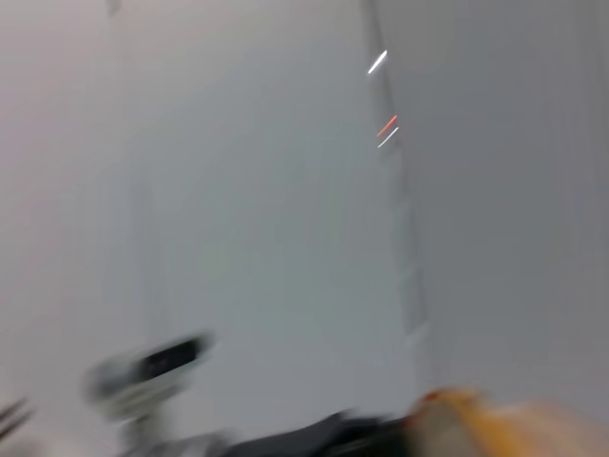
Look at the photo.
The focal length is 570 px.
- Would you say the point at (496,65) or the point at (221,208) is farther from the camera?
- the point at (221,208)
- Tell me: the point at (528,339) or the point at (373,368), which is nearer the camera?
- the point at (528,339)
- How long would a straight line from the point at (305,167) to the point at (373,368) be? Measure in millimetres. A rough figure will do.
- 338 mm
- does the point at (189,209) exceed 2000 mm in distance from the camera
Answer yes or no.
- no
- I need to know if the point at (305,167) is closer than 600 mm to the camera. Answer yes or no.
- no
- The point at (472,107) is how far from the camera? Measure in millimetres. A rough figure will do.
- 791 mm
